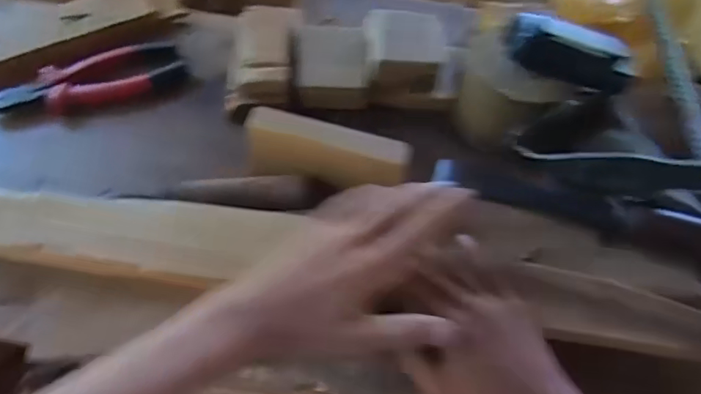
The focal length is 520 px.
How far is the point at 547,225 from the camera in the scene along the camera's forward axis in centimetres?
43.4

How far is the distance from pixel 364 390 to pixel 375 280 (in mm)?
106

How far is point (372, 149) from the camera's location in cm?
40.4

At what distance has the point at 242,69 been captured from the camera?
0.47 metres

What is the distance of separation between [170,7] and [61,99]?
161mm

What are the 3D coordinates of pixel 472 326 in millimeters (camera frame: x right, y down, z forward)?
(72, 77, 331)

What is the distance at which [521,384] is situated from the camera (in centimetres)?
32.5

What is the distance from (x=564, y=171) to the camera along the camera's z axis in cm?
44.7

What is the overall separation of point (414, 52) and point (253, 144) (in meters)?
0.18

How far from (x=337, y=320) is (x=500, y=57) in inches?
10.72

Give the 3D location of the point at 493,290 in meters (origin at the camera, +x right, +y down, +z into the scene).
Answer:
(0.094, 0.061, 0.363)

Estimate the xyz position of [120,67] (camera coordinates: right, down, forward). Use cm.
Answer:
(-22.6, -12.7, 48.7)

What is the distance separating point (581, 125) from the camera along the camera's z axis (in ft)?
1.57

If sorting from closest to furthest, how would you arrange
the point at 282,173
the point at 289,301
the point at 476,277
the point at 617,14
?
the point at 289,301 → the point at 476,277 → the point at 282,173 → the point at 617,14

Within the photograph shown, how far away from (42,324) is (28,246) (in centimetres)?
6.3

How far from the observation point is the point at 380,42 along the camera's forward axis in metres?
0.49

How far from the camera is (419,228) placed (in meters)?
0.32

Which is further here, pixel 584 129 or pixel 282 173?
pixel 584 129

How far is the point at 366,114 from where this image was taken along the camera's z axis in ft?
1.61

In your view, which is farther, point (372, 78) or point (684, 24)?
point (684, 24)

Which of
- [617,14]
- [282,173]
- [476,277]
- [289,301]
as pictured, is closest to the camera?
[289,301]

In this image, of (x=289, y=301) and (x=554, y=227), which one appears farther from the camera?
(x=554, y=227)

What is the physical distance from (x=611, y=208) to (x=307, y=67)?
0.920 feet
